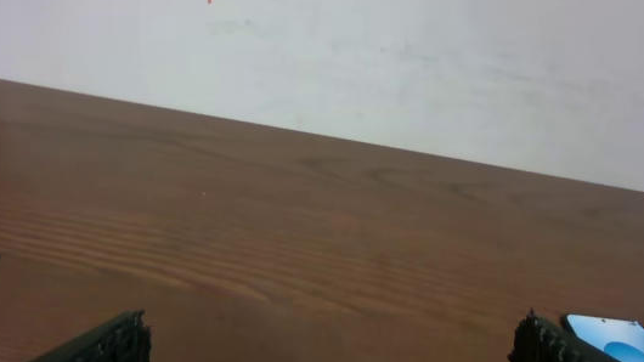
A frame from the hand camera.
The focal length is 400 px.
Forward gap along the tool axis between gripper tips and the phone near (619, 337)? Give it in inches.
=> 7 inches
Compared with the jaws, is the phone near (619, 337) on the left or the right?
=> Right
